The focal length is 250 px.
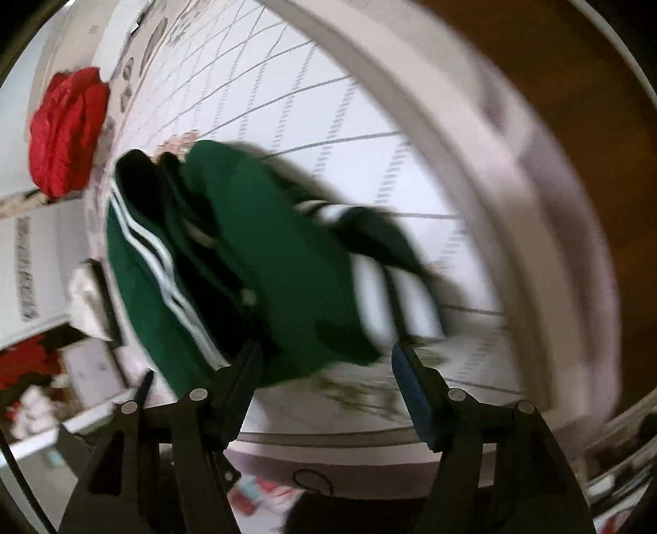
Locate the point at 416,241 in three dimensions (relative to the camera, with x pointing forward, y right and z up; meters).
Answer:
(0.156, 0.058, 0.025)

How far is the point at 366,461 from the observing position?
8.68 inches

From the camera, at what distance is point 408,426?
0.621 ft

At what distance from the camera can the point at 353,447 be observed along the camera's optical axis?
22.9 cm

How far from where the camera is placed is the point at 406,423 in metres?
0.191

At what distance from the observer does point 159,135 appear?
311 millimetres

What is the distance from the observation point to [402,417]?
191 millimetres

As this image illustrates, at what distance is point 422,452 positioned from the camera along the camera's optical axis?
7.18 inches

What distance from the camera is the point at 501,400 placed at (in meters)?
0.137

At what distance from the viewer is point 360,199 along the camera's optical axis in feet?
0.561

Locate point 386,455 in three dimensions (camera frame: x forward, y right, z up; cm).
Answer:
(20.6, 6.0, -17.6)

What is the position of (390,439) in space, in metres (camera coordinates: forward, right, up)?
(0.202, 0.060, -0.152)
